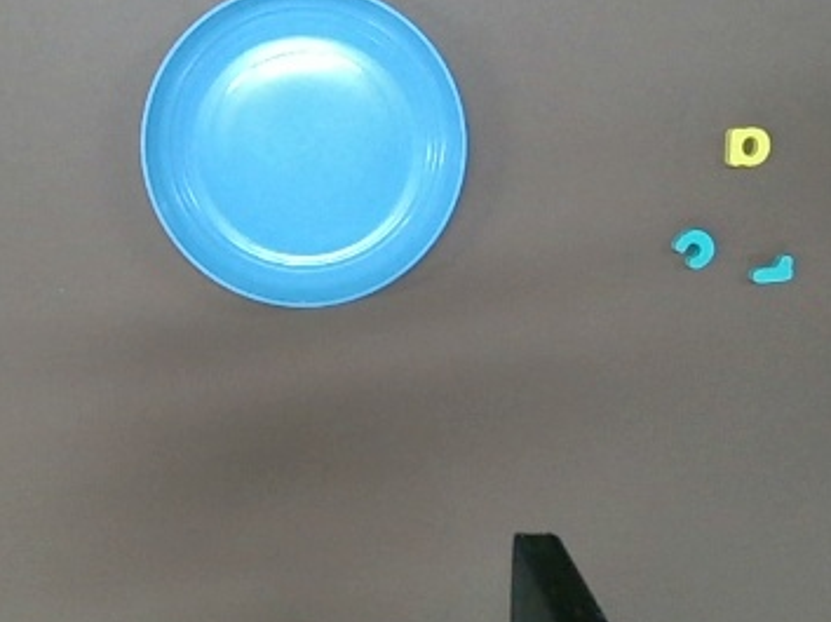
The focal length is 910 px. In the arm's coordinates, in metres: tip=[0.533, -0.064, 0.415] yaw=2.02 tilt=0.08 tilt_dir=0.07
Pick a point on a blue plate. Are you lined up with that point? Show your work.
Blue plate: pixel (303, 142)
Spot straight below the gripper: (305, 204)
Error right in the image ≈ -0.001 m
Error up in the image ≈ 0.039 m
Image right, in the arm's axes = (cos(yaw), sin(yaw)) = (cos(2.02), sin(2.02)) = (-0.434, 0.901)
Image up, in the arm's axes = (-sin(yaw), cos(yaw)) = (-0.901, -0.434)
Move = error right * image right + error up * image up = -0.001 * (-0.434, 0.901) + 0.039 * (-0.901, -0.434) = (-0.035, -0.018) m
Target = tip + move = (0.533, -0.064) + (-0.035, -0.018) = (0.498, -0.082) m
Distance to move = sqrt((-0.035)^2 + (-0.018)^2) = 0.039 m
Lined up (within 0.02 m)? 0.039 >= 0.02, so no
